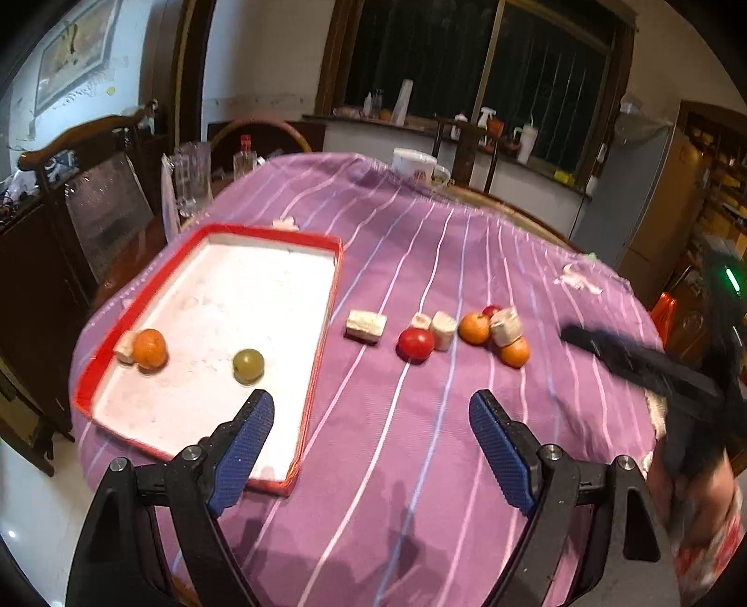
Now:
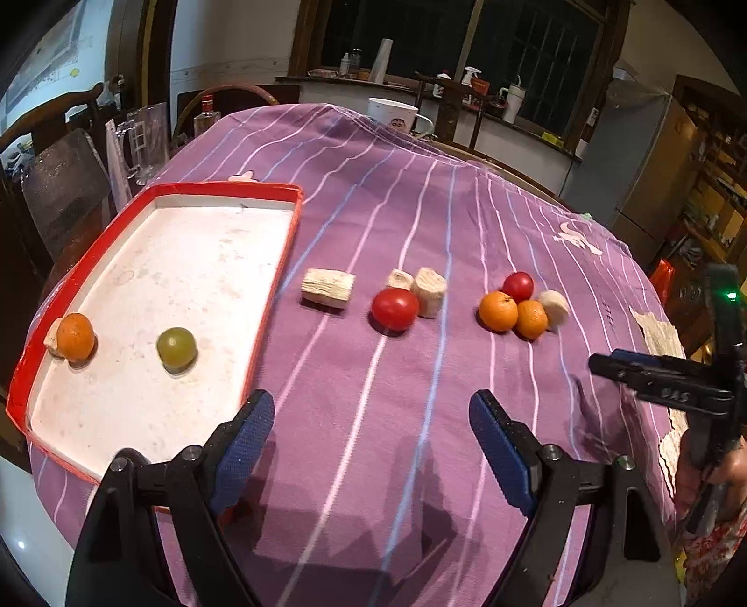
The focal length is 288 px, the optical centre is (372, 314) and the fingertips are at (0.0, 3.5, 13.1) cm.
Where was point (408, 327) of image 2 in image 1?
[426, 357]
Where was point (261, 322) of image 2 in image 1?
[318, 347]
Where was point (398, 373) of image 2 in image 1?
[417, 391]
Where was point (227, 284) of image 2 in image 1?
[284, 317]
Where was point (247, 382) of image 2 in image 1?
[311, 391]
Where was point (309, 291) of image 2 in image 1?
[352, 327]
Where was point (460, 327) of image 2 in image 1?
[466, 357]
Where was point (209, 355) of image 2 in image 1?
[273, 372]
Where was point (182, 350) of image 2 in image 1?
[253, 367]
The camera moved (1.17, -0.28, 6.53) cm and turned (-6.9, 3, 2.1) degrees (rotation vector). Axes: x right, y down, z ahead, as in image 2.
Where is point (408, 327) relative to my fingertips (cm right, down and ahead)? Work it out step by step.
In image 1: (426, 357)
Lens distortion: small
Corrected for the turn = (426, 357) rotated by (6.9, -3, -2.1) degrees = (411, 320)
Shift in y = 320 − 327 = -7 px, too small to triangulate
Depth ≈ 20.4 cm
Right of the camera = (x − centre x) × depth ÷ focal length = (408 − 372) × 20.4 ÷ 288 = 2.5 cm
Down from the camera = (y − centre y) × depth ÷ focal length = (327 − 314) × 20.4 ÷ 288 = 0.9 cm
From the fingertips = (right, down, depth) − fingertips = (2.5, 0.9, 20.4) − (0.0, 3.5, 13.1) = (2.5, -2.6, 7.3) cm
Between the fingers? no
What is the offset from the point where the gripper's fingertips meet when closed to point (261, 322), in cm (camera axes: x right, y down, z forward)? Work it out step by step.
In image 1: (318, 347)
Lens distortion: too large to triangulate
Depth ≈ 15.9 cm
Right of the camera ≈ -6.5 cm
Down from the camera ≈ 0.5 cm
From the fingertips = (right, down, depth) − fingertips = (-6.5, 0.5, 15.9) − (0.0, 3.5, 13.1) = (-6.5, -3.0, 2.8) cm
Between the fingers? no
